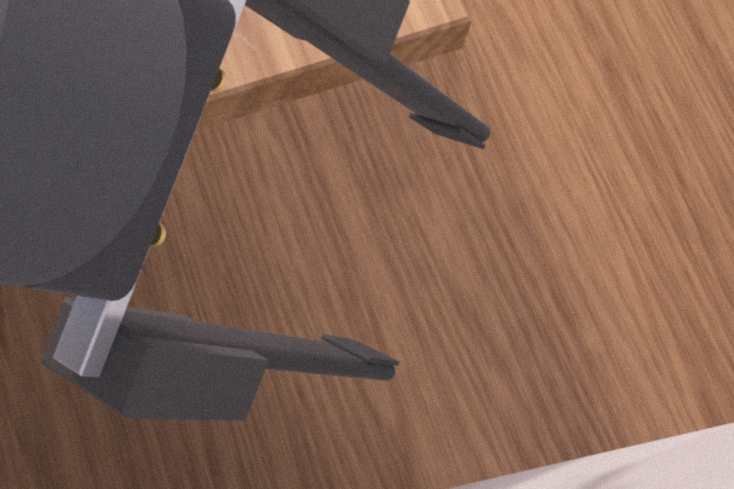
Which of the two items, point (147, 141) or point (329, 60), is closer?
point (147, 141)

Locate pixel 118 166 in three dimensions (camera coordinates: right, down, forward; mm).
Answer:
(-39, -12, 143)

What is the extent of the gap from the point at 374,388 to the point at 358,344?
2.750 feet

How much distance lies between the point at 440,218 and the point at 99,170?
1060 mm

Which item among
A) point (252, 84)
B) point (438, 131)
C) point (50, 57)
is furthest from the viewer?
point (252, 84)

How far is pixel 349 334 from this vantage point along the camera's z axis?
44.83 inches

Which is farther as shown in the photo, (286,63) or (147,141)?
(286,63)

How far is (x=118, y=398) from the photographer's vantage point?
0.631ft

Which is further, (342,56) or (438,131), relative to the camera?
(438,131)

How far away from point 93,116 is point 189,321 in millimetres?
102

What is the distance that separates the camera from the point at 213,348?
0.214 meters

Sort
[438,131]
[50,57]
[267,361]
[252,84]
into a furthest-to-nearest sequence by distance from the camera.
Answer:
[252,84] → [438,131] → [267,361] → [50,57]

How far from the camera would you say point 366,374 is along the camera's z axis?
28.0cm

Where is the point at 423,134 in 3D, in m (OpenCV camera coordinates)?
(0.076, -0.147, 1.224)

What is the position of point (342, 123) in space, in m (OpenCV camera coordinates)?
(-0.032, -0.162, 1.221)

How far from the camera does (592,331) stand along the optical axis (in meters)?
1.161

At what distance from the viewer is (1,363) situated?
1099mm

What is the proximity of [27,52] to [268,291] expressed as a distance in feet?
3.380

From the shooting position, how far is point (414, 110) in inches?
10.96

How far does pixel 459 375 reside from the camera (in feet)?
3.717

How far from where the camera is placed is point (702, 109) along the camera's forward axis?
1.264m

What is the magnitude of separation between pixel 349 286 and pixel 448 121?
0.887 m

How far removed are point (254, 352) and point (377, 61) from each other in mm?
79
